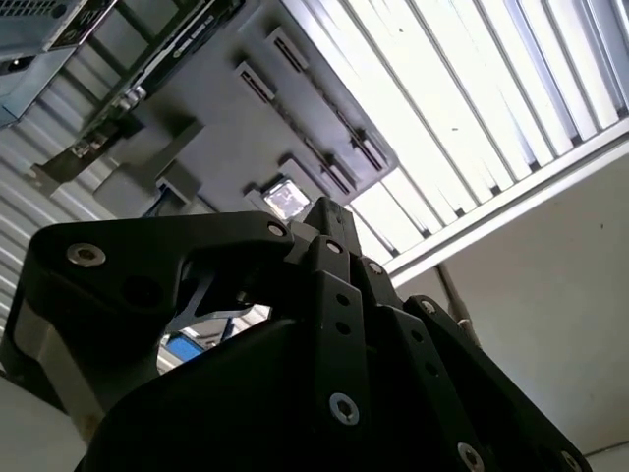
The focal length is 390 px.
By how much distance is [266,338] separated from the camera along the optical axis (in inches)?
3.16

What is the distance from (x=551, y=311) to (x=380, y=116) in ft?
3.393

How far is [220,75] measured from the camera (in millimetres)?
322

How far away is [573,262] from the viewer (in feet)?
3.388

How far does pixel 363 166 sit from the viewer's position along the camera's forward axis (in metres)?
0.361

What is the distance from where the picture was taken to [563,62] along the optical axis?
0.319 meters

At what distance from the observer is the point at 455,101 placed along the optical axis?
0.338 m

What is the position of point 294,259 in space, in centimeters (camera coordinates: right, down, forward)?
(-0.5, 0.7, 11.2)

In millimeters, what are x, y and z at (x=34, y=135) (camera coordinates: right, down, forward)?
(-261, -94, 361)

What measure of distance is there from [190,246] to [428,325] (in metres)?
0.068

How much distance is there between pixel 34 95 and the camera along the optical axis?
0.334m

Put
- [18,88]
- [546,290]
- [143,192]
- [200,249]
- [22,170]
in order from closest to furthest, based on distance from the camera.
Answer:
[200,249]
[143,192]
[18,88]
[22,170]
[546,290]

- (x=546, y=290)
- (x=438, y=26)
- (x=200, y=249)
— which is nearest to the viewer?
(x=200, y=249)

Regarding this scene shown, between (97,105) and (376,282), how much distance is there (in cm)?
34.0

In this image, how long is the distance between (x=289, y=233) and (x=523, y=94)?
12.30 inches

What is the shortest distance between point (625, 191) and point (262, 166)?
3.485ft

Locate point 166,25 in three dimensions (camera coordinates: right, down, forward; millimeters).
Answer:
(-118, -169, 310)

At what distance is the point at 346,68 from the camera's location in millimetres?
324

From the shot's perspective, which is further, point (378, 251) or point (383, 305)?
point (378, 251)

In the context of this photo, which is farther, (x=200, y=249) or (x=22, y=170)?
(x=22, y=170)

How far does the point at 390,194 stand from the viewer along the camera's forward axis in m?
0.386

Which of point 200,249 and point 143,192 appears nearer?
point 200,249

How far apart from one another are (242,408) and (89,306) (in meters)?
0.031
